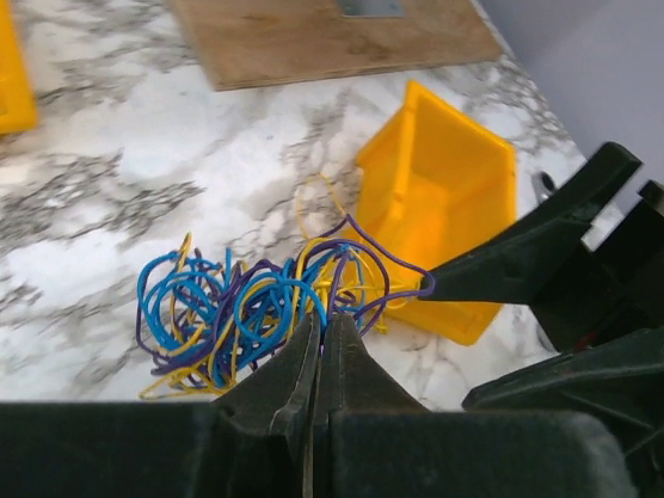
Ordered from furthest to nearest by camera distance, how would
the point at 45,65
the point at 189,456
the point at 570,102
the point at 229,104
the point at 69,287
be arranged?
1. the point at 570,102
2. the point at 229,104
3. the point at 45,65
4. the point at 69,287
5. the point at 189,456

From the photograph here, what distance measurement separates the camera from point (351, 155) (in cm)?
42.3

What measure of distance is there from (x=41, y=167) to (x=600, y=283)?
1.058 feet

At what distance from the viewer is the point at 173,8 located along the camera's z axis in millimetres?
381

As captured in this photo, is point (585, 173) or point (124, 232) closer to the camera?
point (585, 173)

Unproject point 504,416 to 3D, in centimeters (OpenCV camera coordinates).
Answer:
(1.2, 1.2, 3.2)

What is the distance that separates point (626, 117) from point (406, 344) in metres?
0.509

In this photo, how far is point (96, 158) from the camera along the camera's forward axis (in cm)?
30.6

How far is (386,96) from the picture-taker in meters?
0.485

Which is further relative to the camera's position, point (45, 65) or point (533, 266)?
point (45, 65)

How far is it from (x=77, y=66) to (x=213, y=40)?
0.105 meters

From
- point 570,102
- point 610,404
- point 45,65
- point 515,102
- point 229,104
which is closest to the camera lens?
point 610,404

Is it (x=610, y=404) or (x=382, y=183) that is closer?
(x=610, y=404)

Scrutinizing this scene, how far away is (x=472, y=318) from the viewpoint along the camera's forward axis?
0.353 meters

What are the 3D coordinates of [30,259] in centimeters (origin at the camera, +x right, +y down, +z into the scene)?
(-16.7, 0.6, 26.3)

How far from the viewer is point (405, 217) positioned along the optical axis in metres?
0.426

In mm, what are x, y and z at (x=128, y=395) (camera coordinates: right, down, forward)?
(-112, 81, 258)

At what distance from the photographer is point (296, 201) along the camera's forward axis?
37.2 centimetres

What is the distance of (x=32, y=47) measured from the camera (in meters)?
0.316

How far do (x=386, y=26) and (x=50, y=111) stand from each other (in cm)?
35.2

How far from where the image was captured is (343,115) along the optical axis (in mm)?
440

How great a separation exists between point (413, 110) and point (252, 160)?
0.428ft

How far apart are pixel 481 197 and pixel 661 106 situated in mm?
375
